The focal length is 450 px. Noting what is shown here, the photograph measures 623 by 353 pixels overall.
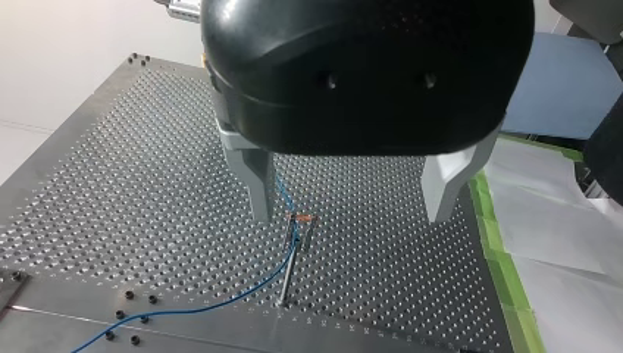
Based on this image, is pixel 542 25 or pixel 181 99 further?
pixel 542 25

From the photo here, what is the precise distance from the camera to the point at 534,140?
3.844 feet

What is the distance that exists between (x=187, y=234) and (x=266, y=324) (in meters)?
0.19

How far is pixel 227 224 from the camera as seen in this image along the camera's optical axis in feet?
2.33

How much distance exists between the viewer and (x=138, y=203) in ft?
2.33

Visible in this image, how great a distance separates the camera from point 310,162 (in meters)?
0.88

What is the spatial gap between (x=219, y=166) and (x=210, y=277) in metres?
0.25

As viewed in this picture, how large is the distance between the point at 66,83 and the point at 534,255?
65.42 inches

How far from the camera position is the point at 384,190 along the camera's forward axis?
33.80 inches

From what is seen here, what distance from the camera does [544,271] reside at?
773 mm

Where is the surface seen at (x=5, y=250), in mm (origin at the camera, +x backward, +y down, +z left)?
(-596, 81, 416)

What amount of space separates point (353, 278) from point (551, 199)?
1.762 feet

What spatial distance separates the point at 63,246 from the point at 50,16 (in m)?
1.23

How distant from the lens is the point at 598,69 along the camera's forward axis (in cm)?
132.3

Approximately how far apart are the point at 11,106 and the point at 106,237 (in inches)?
58.72

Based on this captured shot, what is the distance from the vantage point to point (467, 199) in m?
0.89

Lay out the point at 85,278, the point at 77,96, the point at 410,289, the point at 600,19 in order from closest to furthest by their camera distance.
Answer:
the point at 85,278, the point at 410,289, the point at 600,19, the point at 77,96

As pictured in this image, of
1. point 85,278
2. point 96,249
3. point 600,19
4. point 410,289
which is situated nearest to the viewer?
point 85,278

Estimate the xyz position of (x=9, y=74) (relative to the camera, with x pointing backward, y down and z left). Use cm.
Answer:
(-166.5, -43.3, 114.6)

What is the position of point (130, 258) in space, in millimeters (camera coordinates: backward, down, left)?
(-628, 95, 261)

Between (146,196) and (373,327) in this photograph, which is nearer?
(373,327)

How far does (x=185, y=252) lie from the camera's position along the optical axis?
654 mm

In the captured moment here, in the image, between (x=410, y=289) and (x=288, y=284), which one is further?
(x=410, y=289)
